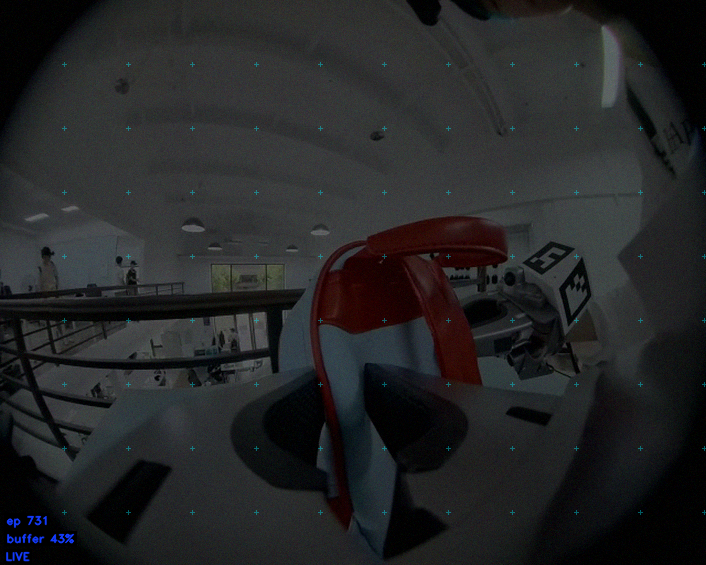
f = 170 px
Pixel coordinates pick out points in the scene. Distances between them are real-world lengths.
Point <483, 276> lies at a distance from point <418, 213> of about 234 cm.
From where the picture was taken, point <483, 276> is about 252 cm away.
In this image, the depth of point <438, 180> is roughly 327 cm.
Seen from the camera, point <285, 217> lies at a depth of 610 cm.
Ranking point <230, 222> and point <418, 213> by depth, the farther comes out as point <230, 222>.
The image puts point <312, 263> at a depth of 830 cm.
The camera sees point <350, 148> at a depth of 312 cm.
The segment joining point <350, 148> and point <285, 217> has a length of 398 cm.
